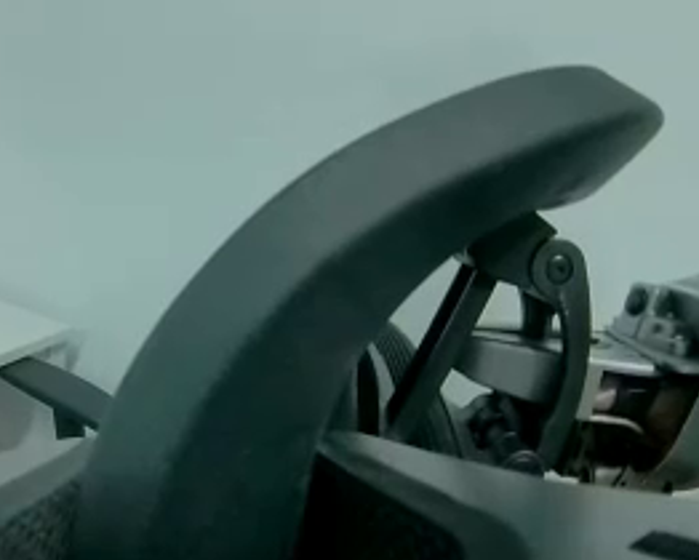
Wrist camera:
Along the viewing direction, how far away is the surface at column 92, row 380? 28.8 inches.
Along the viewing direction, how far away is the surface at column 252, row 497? 3.1 inches.
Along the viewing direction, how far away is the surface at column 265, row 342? 2.9 inches.
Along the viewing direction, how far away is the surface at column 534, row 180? 3.4 inches.
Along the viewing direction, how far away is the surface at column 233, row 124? 26.1 inches.
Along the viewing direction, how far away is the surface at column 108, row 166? 26.3 inches.
